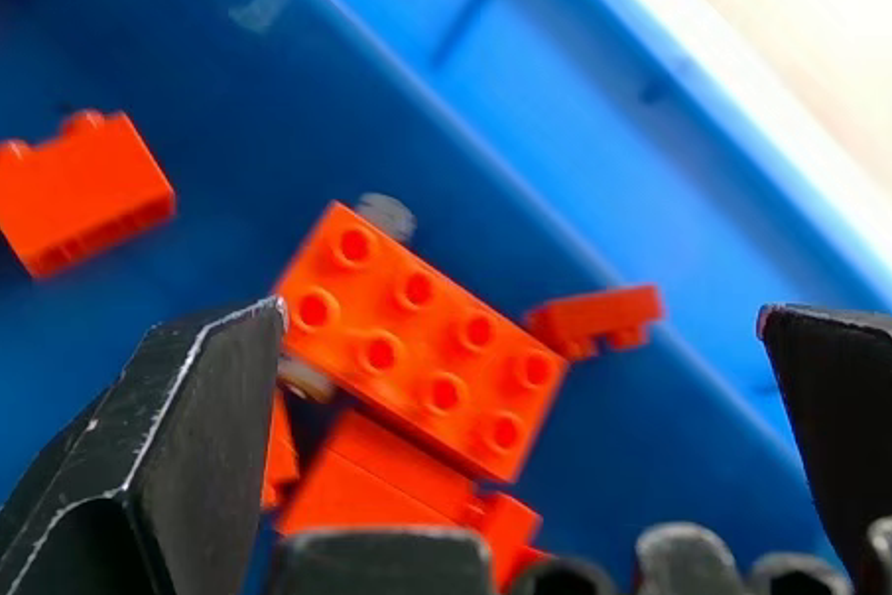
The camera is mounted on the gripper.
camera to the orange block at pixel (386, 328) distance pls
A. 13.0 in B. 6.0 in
B
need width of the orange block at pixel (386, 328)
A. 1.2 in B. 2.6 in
A
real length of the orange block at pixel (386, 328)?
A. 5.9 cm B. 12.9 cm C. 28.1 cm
A
